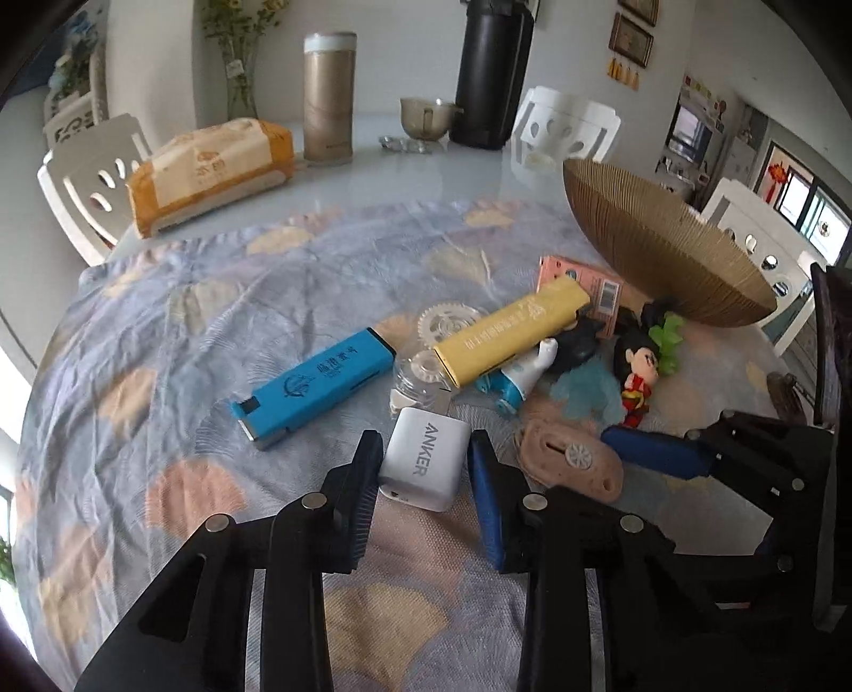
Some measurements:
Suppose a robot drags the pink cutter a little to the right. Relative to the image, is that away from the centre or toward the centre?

away from the centre

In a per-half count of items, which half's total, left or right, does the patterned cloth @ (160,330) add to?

left

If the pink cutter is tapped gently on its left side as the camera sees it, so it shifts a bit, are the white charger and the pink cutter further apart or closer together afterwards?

further apart

